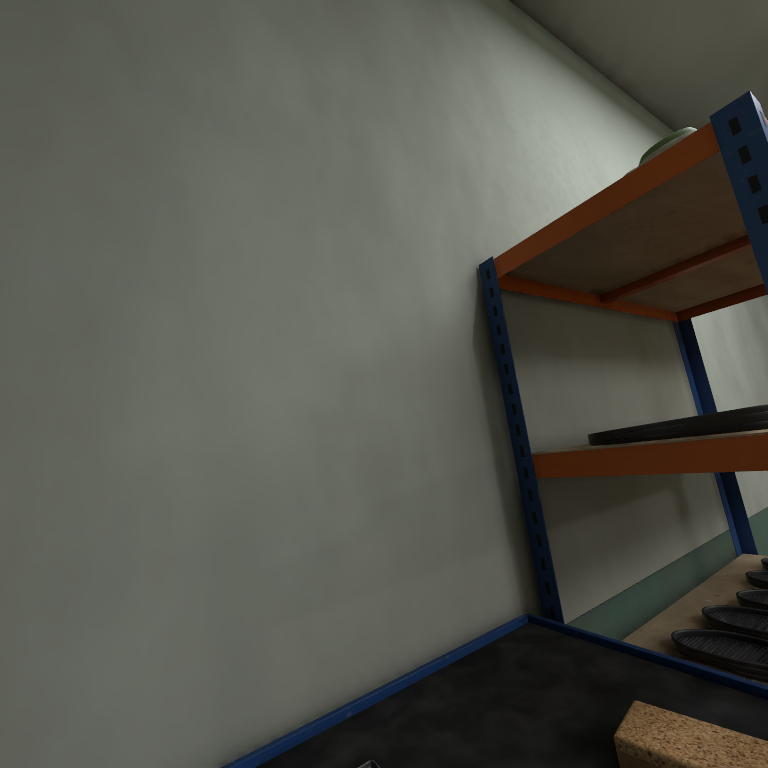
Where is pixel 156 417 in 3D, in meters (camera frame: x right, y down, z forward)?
(-0.249, 0.037, 0.430)

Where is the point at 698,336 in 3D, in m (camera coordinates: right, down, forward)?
(1.081, -0.163, 1.352)

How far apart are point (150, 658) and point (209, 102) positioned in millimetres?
682

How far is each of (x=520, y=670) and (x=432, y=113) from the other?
989 millimetres

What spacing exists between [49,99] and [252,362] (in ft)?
1.199

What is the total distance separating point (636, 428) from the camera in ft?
1.965

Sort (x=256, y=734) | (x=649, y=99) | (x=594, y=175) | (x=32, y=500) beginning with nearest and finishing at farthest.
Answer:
(x=32, y=500)
(x=256, y=734)
(x=594, y=175)
(x=649, y=99)

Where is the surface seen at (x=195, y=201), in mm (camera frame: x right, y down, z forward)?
(-243, -236, 508)

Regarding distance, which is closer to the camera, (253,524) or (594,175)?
(253,524)

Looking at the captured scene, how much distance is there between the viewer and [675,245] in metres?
0.784

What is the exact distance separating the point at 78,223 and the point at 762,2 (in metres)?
2.017

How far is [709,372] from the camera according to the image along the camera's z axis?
1.332 m

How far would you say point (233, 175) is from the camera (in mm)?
545

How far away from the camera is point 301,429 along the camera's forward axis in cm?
51.5

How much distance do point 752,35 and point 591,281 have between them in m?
1.308

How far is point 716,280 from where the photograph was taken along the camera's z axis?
1.020 meters

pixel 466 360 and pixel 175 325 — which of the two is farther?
pixel 466 360

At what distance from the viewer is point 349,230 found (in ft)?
2.078

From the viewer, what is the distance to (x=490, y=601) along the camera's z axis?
2.028 ft

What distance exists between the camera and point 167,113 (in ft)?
1.687

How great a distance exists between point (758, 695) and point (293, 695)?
1.603 ft

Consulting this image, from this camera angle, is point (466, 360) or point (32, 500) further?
point (466, 360)

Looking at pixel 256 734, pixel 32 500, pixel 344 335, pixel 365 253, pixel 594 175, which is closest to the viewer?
pixel 32 500
